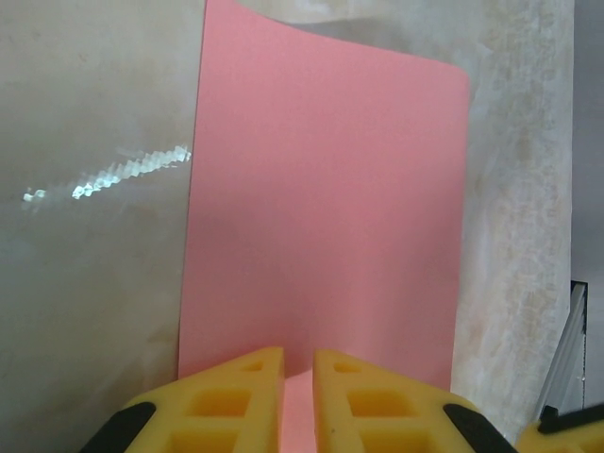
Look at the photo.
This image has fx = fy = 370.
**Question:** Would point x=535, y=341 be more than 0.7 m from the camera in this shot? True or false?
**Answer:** False

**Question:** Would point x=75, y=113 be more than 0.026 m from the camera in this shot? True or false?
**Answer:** True

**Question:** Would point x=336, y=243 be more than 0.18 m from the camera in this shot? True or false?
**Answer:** False

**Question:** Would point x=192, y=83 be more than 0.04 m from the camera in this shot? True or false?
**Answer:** True

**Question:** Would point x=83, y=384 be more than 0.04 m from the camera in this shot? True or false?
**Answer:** True

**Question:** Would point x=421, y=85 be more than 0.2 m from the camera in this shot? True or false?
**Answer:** False

